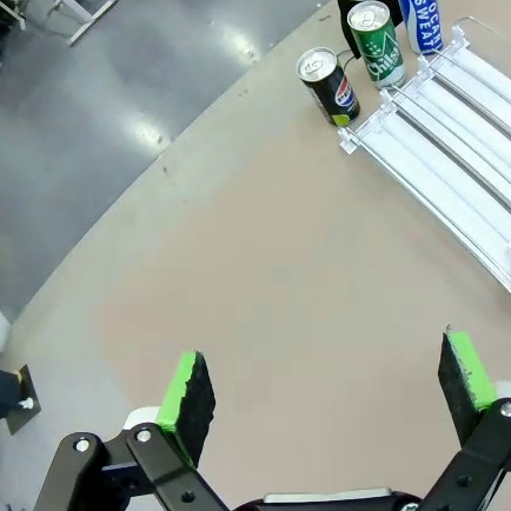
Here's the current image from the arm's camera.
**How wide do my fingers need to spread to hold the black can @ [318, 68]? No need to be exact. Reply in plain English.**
Measured across, the black can @ [318, 68] comes to 5cm.

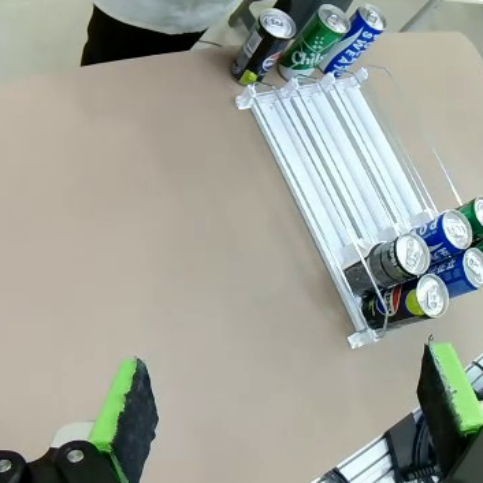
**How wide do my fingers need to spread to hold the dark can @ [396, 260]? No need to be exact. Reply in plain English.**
Measured across, the dark can @ [396, 260] comes to 5cm.

